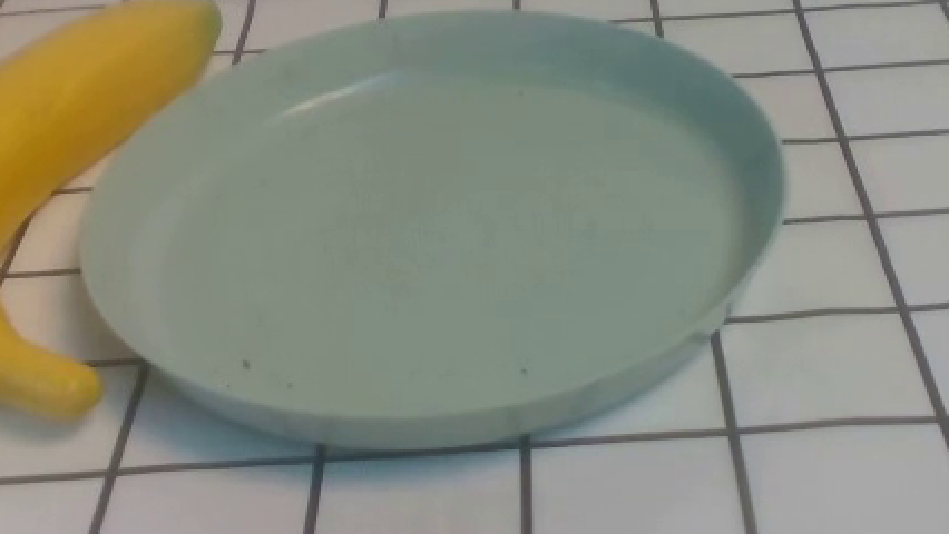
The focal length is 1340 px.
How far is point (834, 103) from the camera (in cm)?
42.0
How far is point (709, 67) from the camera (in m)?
0.397
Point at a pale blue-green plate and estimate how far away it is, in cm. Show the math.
Pixel: (437, 230)
Edges: (85, 231), (774, 231)
Size in the image = 774 - 85 = 689 px
Real size ≈ 18.0 cm
Depth = focal length × real size / size in the image = 1340 × 18.0 / 689 = 35.0 cm
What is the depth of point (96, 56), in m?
0.387
